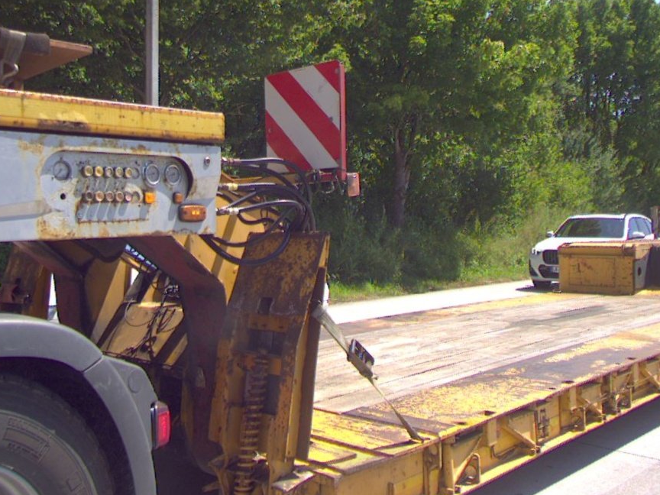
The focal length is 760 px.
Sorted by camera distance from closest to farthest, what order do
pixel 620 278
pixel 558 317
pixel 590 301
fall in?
pixel 558 317, pixel 590 301, pixel 620 278

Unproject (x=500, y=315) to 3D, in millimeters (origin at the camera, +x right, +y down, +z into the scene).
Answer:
(1566, 615, 7557)

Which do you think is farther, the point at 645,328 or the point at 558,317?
the point at 558,317

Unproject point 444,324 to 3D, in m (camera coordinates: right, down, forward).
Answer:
(0.98, 0.65, 7.04)

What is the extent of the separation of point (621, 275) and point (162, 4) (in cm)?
904

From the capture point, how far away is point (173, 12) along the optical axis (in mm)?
2865

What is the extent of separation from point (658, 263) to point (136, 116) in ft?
32.7

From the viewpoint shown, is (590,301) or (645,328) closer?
(645,328)

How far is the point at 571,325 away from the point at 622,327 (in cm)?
41

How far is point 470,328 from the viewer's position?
6.80 m

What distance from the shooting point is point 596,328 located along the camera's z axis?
22.6ft

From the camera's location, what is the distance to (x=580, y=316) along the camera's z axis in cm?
759

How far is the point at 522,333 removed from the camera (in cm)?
648

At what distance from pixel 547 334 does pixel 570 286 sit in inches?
186

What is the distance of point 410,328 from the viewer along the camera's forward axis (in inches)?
268

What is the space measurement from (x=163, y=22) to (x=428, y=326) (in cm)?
447

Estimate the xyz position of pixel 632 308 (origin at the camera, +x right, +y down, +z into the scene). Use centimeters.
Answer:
(302, 59, 837)

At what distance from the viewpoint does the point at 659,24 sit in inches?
1487

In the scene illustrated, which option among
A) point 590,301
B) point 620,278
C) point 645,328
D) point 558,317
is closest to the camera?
point 645,328

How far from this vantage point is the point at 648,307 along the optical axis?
853 cm

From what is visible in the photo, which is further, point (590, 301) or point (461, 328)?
point (590, 301)

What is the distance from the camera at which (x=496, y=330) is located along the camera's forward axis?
6.64 metres

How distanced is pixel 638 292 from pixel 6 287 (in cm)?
817
